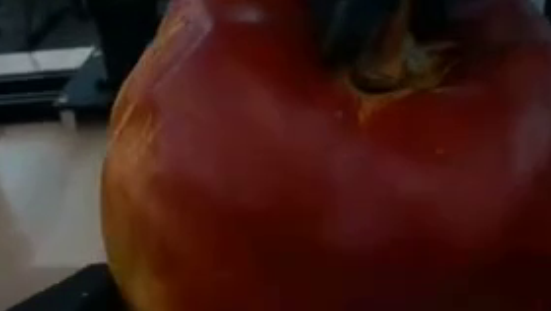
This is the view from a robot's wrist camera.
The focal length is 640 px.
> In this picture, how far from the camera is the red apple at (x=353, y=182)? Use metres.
Around 0.069 metres
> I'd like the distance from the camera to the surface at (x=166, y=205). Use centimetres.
Around 7.4 centimetres
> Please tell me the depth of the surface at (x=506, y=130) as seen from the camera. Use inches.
Around 2.8 inches
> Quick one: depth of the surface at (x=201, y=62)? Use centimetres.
Around 7.5 centimetres
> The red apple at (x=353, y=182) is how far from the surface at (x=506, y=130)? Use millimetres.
Around 19 millimetres
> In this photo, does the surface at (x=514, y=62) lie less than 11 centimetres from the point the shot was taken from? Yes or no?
Yes
